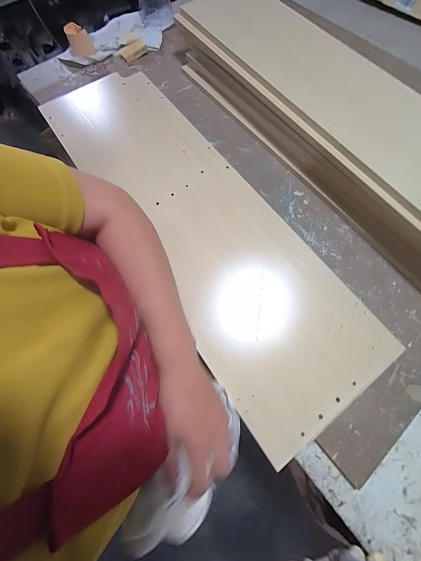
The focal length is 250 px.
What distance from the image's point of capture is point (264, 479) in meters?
1.19

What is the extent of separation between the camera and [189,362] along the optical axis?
12.02 inches

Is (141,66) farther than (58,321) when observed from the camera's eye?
Yes

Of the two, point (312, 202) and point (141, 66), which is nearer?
point (312, 202)

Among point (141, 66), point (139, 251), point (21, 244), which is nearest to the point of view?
point (21, 244)

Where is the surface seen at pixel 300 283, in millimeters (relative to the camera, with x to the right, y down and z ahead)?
(142, -1, 378)

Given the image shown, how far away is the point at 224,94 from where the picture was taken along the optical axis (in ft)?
1.81

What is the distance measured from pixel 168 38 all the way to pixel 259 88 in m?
0.47

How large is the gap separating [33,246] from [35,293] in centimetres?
3.7

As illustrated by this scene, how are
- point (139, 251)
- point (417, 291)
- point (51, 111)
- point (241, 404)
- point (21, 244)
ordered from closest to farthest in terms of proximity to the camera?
point (21, 244) < point (139, 251) < point (241, 404) < point (417, 291) < point (51, 111)

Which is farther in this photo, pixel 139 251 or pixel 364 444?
pixel 364 444

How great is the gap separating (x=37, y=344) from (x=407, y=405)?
490mm

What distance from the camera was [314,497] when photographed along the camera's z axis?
0.74 m

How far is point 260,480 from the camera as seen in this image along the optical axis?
47.06 inches

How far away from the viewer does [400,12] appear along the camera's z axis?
61.4 centimetres

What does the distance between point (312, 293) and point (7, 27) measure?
2.08m

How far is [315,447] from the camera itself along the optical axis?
0.40 metres

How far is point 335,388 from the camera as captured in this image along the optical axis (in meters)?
0.34

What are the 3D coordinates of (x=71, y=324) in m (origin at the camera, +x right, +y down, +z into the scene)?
(-0.101, 0.029, 0.191)

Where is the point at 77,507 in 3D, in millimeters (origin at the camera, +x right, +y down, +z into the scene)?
(-79, 133, 170)

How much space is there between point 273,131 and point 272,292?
0.37 m

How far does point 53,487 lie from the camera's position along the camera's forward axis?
163 mm

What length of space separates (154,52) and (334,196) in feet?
2.15
